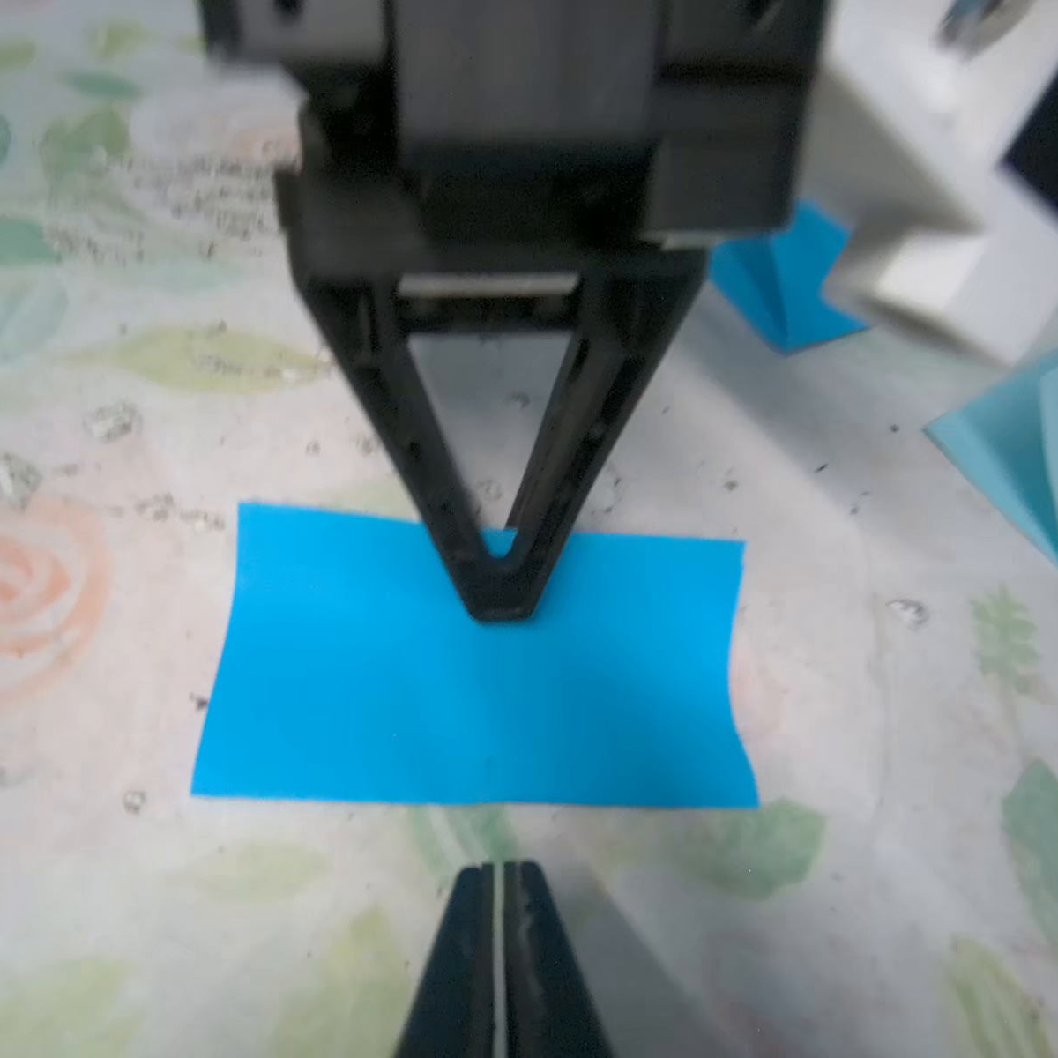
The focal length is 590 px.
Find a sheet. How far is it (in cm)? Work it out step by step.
Position in the image: (471, 696)
Endpoints: (223, 649), (729, 670)
Apparent size = sqrt((729 - 223)**2 + (670 - 649)**2) = 506 px
Physical size ~ 11.8 cm
Distance from the camera = focal length * physical size / apparent size = 590 * 11.8 / 506 = 13.8 cm
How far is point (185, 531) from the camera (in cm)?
13.7
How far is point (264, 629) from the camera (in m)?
0.13
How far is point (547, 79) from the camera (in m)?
0.06
